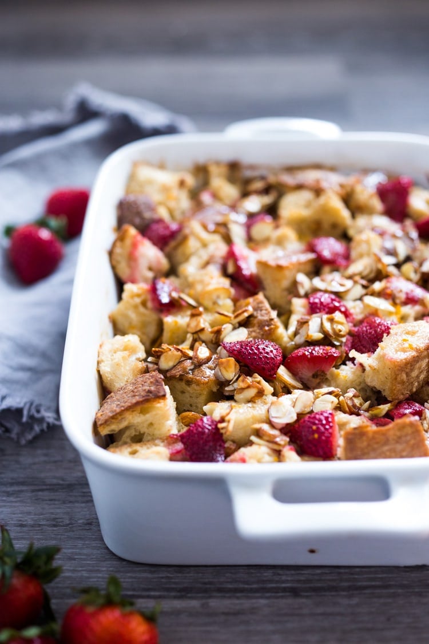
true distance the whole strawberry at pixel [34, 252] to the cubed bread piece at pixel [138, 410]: 0.199 meters
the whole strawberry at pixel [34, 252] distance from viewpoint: 0.660 meters
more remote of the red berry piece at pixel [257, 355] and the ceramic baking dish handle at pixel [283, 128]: the ceramic baking dish handle
